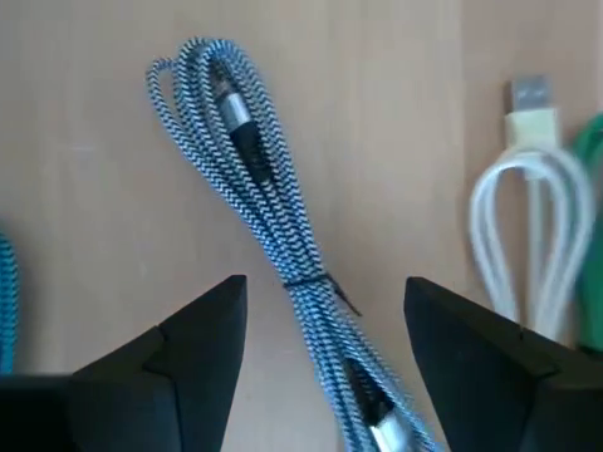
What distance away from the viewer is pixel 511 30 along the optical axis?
14.0cm

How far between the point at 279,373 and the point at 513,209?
97mm

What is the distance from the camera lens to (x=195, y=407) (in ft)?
0.213

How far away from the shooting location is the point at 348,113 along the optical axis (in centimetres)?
13.8

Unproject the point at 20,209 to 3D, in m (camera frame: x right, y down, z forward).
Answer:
(-0.094, -0.006, 0.134)

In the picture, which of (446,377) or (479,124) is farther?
(479,124)

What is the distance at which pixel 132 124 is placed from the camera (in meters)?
0.135

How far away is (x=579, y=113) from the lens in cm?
14.1

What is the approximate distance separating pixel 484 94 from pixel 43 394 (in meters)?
0.148

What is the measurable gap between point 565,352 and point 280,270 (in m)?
0.082

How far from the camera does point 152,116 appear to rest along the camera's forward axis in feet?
0.443

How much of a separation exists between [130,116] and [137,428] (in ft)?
0.375

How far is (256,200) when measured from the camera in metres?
0.129

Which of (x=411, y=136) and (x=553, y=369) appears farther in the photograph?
(x=411, y=136)

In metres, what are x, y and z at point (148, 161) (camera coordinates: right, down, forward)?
(-0.051, -0.022, 0.135)

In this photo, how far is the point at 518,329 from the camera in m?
0.076

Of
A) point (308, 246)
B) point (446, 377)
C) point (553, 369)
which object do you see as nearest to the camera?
point (553, 369)

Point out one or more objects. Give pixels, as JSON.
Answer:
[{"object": "white cable", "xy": [520, 214]}, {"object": "black-and-white braided cable", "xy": [270, 214]}]
